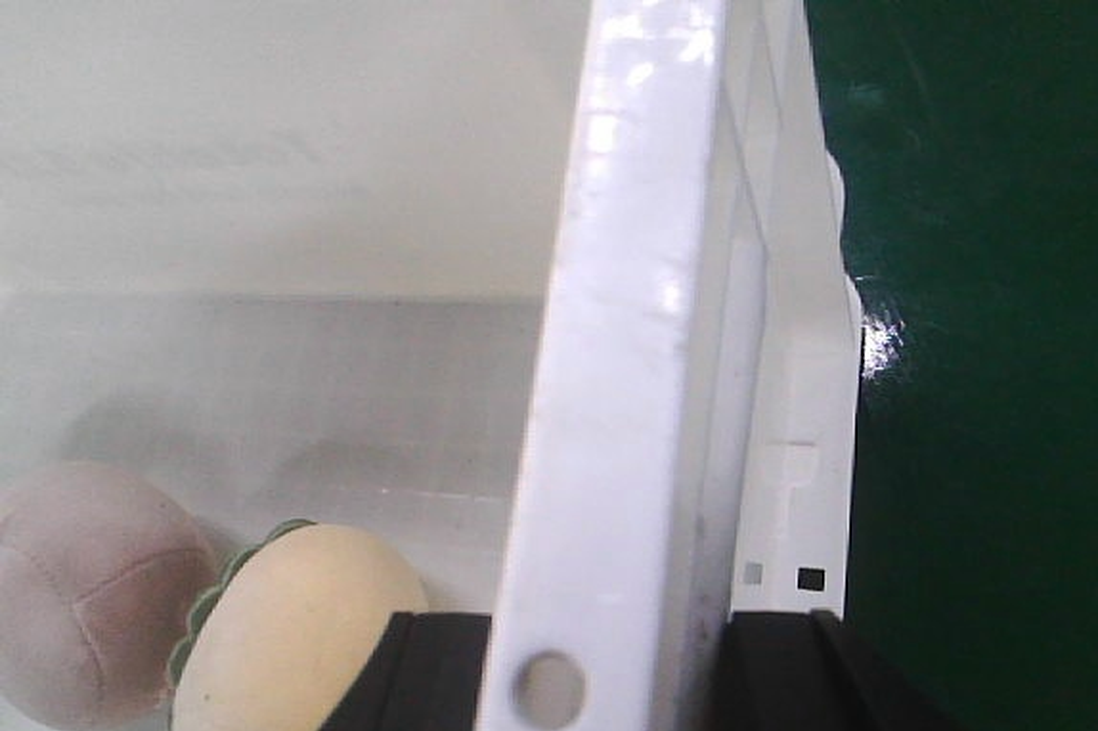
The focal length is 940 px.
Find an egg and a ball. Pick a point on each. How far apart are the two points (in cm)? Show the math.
Egg: pixel (291, 632), depth ≈ 25.6 cm
Ball: pixel (108, 563), depth ≈ 29.0 cm
Difference across the image ≈ 6.8 cm
Depth difference = 29.0 − 25.6 = 3.4 cm
Distance = √(difference across the image² + depth difference²) = √(6.8² + 3.4²) = 7.6 cm
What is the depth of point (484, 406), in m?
0.358
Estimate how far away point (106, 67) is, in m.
0.240
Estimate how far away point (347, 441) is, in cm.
37.0
